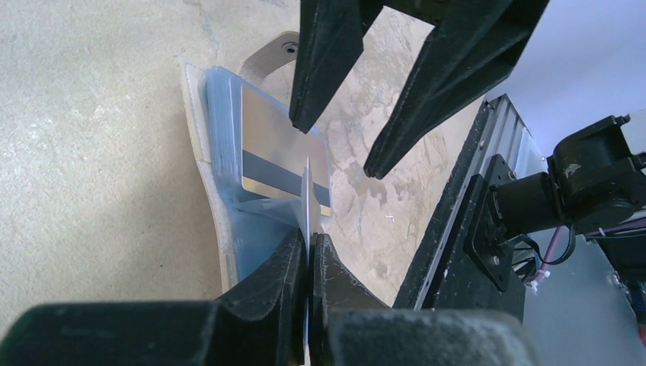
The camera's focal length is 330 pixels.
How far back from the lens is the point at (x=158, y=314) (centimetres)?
3.2
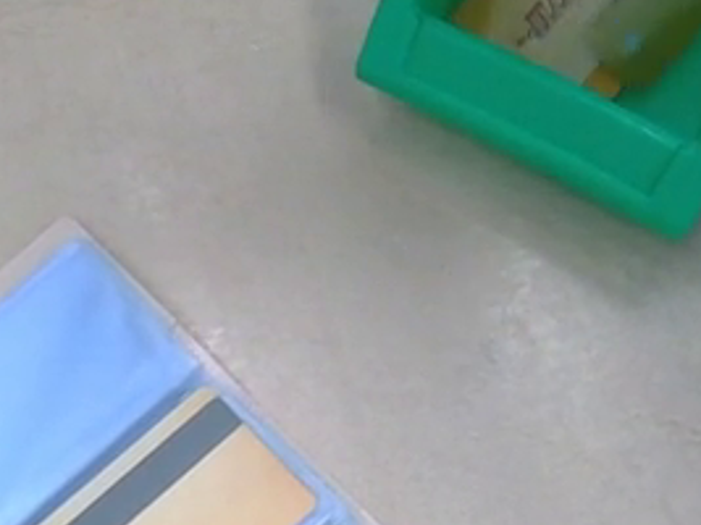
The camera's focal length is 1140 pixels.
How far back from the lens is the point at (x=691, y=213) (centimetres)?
37.3
